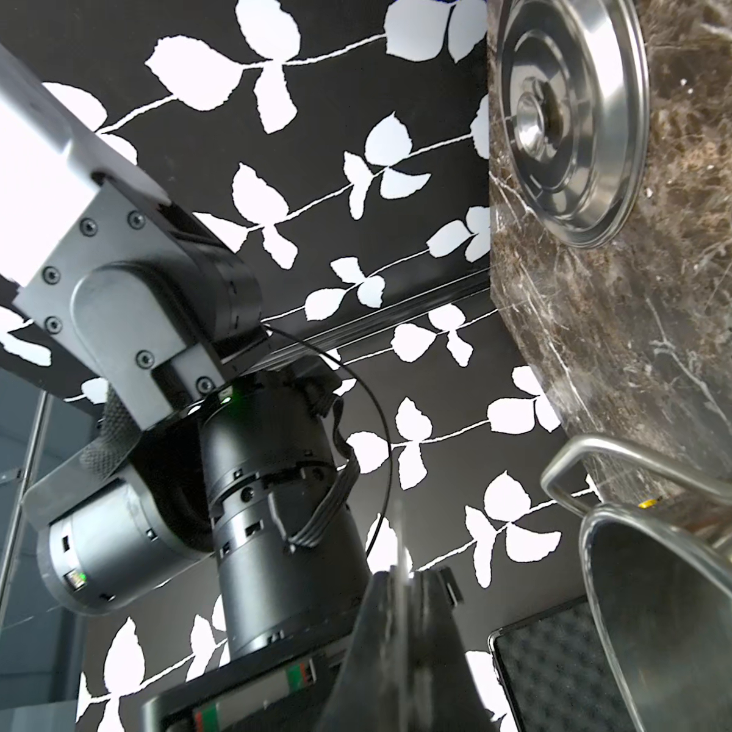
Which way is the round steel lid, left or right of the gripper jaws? right
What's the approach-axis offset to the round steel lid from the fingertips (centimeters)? 35.1 cm
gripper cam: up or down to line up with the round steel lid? up
